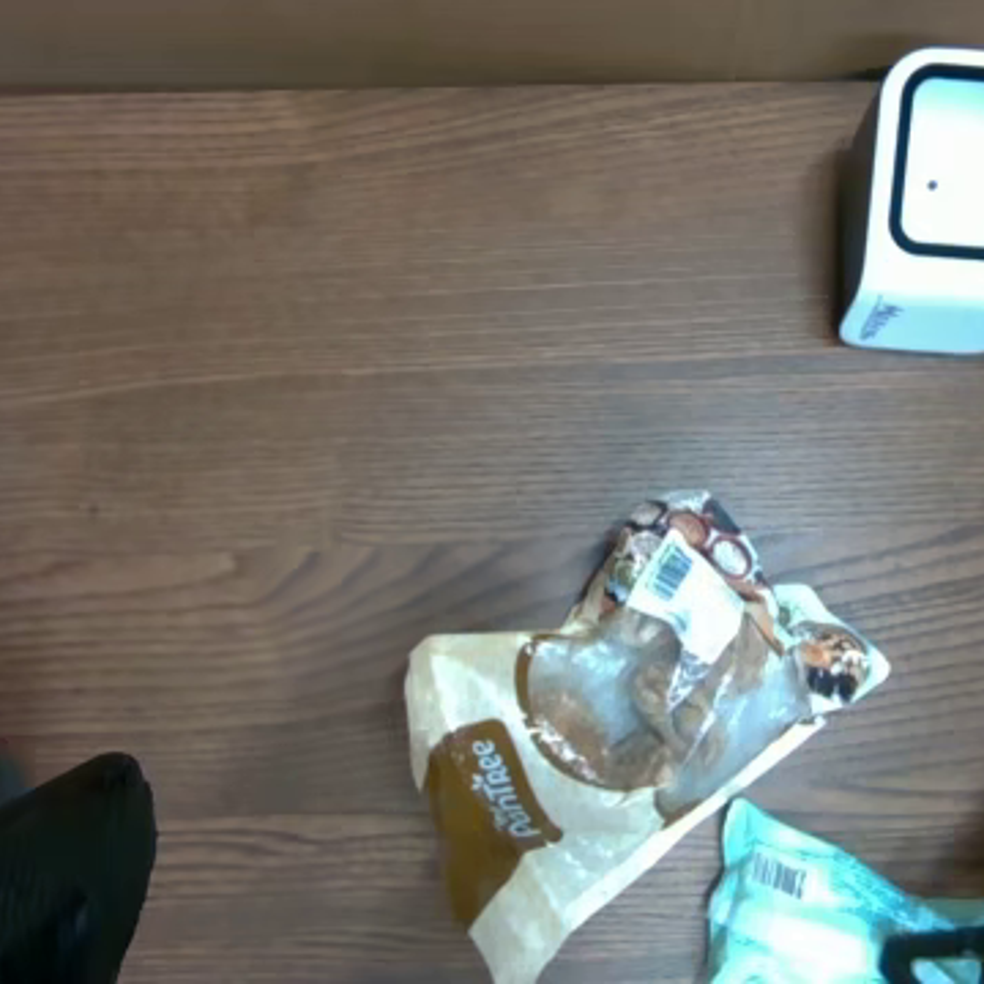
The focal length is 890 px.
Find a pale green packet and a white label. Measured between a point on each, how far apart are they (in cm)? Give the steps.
Pale green packet: pixel (807, 911), depth ≈ 38.0 cm
White label: pixel (687, 597), depth ≈ 38.7 cm
Offset in the image plane ≈ 14.4 cm
Depth offset = 38.7 - 38.0 = 0.7 cm
Straight-line distance = sqrt(offset in the image plane^2 + depth offset^2) = sqrt(14.4^2 + 0.7^2) = 14.4 cm
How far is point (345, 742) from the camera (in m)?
0.414
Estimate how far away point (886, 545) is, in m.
0.442
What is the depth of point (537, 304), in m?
0.462
